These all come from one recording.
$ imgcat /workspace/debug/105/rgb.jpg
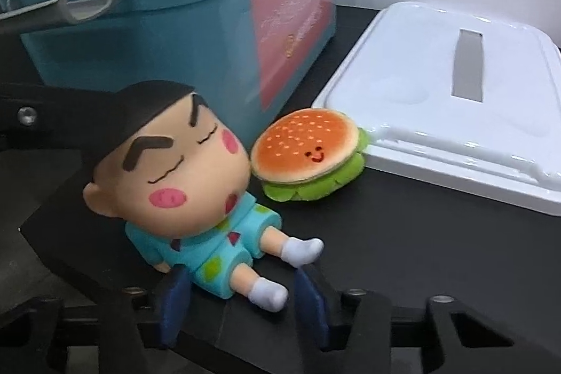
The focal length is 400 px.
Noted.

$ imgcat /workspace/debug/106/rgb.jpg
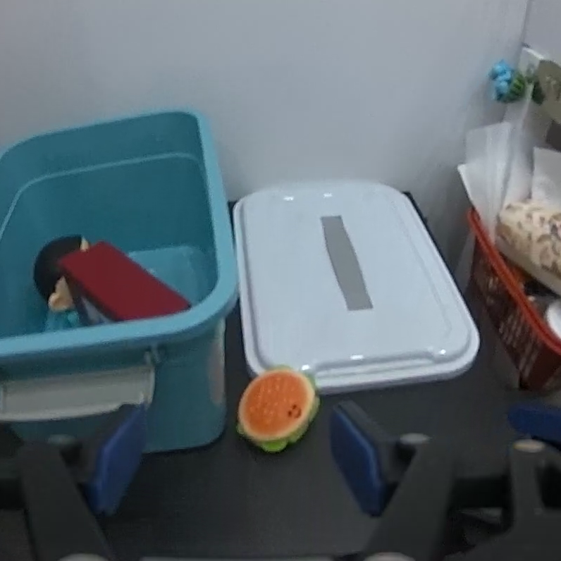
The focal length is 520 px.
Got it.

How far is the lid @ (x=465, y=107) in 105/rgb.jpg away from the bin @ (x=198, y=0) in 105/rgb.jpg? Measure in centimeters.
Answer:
roughly 17.9 cm
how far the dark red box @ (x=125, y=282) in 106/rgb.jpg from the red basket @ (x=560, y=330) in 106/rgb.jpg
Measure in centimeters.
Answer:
roughly 34.8 cm
